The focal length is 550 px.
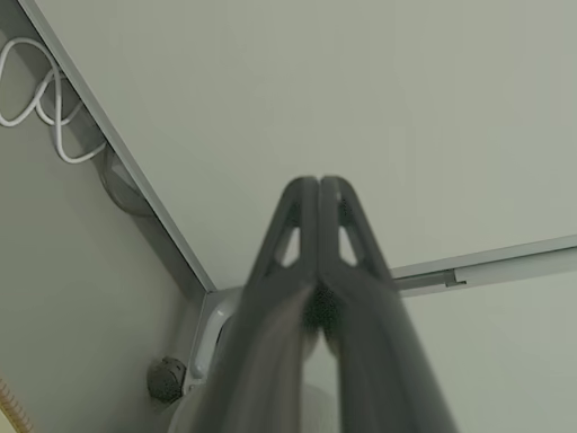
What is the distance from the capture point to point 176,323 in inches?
40.08

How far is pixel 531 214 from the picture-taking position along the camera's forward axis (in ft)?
2.694

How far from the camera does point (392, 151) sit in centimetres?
77.7

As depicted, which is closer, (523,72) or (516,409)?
(523,72)

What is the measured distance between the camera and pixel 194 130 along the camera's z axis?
79.6 centimetres

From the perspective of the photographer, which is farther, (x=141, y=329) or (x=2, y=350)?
(x=141, y=329)

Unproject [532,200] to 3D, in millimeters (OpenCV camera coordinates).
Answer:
(368, -23, 804)

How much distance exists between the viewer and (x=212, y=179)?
85.1 cm

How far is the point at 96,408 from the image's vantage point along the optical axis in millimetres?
797

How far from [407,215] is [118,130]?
0.452 meters

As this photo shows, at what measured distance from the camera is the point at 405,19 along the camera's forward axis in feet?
2.131

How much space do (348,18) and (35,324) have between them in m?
0.544

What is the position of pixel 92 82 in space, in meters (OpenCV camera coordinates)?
(-0.269, -0.185, 0.766)

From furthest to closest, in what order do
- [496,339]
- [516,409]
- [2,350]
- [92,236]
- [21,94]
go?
[516,409], [496,339], [92,236], [21,94], [2,350]

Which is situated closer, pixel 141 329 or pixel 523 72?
pixel 523 72

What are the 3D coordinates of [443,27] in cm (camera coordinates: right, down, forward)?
(19.2, -23.3, 64.9)

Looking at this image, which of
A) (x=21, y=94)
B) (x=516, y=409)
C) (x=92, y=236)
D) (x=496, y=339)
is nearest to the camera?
(x=21, y=94)

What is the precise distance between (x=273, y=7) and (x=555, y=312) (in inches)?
27.73

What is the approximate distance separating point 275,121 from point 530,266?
1.608 feet

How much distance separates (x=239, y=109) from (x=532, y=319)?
62.8 centimetres

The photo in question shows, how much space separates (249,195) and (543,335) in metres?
0.586

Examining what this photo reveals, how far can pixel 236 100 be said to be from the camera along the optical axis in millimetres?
756

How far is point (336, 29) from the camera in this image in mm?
669
